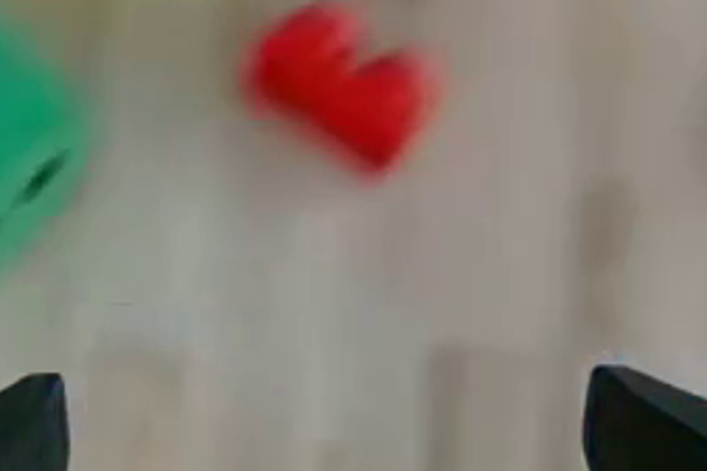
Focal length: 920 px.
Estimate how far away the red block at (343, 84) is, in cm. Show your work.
True span ≈ 6.3 cm
Endpoints: (263, 31), (417, 134)
Apparent span = sqrt((417 - 263)^2 + (134 - 31)^2) = 185 px
Distance = focal length * true span / apparent span = 920 * 6.3 / 185 = 31.3 cm
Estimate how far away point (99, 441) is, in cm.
32.5
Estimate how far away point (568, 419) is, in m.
0.325
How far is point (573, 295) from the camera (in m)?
0.332
